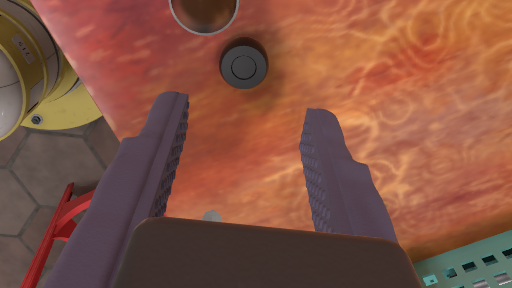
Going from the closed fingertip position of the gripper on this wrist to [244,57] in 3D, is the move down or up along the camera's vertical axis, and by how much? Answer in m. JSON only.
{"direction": "up", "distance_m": 0.031}

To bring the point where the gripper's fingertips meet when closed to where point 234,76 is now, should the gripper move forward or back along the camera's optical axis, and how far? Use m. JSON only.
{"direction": "forward", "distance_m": 0.045}

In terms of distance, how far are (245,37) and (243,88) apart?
0.079 feet

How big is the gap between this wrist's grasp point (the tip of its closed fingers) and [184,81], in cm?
7.6

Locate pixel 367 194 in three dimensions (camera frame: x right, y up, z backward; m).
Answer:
(0.029, -0.013, -0.118)

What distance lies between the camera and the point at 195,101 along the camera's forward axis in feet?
0.781

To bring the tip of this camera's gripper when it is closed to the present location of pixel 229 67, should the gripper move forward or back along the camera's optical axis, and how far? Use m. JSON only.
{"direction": "forward", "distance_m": 0.042}

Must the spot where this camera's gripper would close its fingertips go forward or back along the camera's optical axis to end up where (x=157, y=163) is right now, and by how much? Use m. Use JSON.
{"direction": "back", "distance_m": 0.049}

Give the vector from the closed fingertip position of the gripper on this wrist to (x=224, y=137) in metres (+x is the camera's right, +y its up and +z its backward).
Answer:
(-0.013, -0.005, -0.080)

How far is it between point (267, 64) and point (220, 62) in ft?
0.072

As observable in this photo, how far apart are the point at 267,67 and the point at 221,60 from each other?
0.022 m

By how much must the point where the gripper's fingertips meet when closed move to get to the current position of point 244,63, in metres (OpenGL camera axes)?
(-0.002, 0.029, -0.042)

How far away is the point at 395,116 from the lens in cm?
24.3

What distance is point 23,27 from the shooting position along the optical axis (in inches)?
27.89

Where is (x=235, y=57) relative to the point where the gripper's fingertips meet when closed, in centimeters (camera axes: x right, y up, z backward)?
(-0.6, 3.1, -4.0)

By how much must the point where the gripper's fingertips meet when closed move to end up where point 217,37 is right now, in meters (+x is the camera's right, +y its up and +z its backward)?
(-0.015, 0.044, -0.053)

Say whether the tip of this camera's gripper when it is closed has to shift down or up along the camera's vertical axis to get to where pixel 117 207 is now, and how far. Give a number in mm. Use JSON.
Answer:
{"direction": "down", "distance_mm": 23}

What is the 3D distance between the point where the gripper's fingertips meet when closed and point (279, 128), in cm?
7.9

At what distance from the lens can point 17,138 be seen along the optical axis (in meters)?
1.057

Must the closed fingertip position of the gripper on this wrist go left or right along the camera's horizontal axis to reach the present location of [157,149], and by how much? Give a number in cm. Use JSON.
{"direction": "left", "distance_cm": 2.3}
